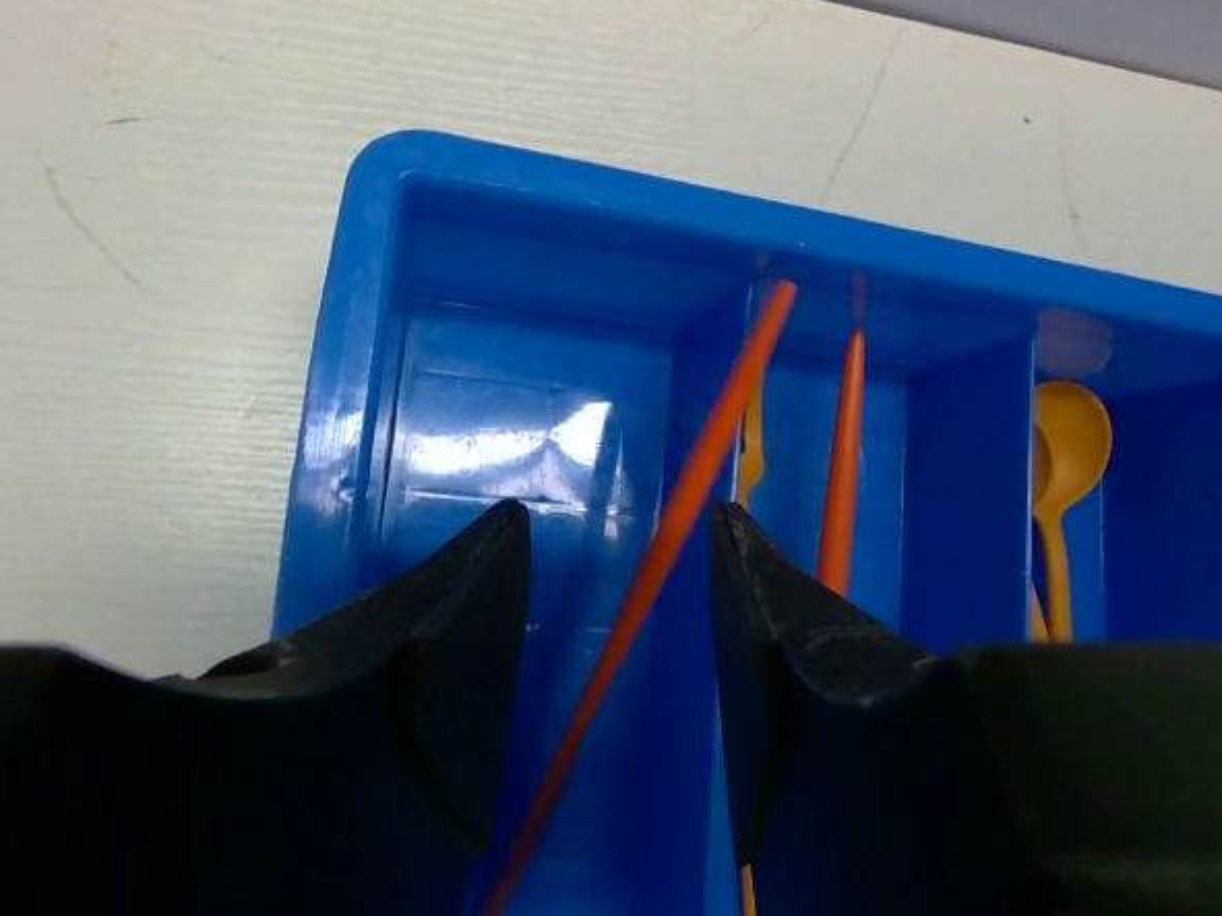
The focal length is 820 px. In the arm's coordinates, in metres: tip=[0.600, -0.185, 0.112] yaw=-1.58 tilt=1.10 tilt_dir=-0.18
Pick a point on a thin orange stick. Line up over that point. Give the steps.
Thin orange stick: at (691, 482)
Going straight down, the gripper lands at: (537, 542)
Error right in the picture: about 0.029 m
Error up in the picture: about 0.012 m
Picture right, in the arm's axes = (cos(yaw), sin(yaw)) = (cos(-1.58), sin(-1.58)) = (-0.009, -1.000)
Picture up, in the arm's axes = (-sin(yaw), cos(yaw)) = (1.000, -0.009)
Move = error right * picture right + error up * picture up = 0.029 * (-0.009, -1.000) + 0.012 * (1.000, -0.009) = (0.012, -0.029) m
New position = tip + move = (0.600, -0.185) + (0.012, -0.029) = (0.612, -0.214) m
Distance to move = sqrt(0.012^2 + (-0.029)^2) = 0.031 m
Lined up to begin with (within 0.02 m)? 0.031 >= 0.02, so no
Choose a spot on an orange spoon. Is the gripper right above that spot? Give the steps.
Orange spoon: at (1067, 449)
Going straight down, the gripper lands at: (537, 542)
Error right in the picture: about 0.169 m
Error up in the picture: about 0.031 m
Picture right, in the arm's axes = (cos(yaw), sin(yaw)) = (cos(-1.58), sin(-1.58)) = (-0.009, -1.000)
Picture up, in the arm's axes = (-sin(yaw), cos(yaw)) = (1.000, -0.009)
Move = error right * picture right + error up * picture up = 0.169 * (-0.009, -1.000) + 0.031 * (1.000, -0.009) = (0.029, -0.169) m
New position = tip + move = (0.600, -0.185) + (0.029, -0.169) = (0.629, -0.354) m
Distance to move = sqrt(0.029^2 + (-0.169)^2) = 0.171 m
Lined up (within 0.02 m)? 0.171 >= 0.02, so no
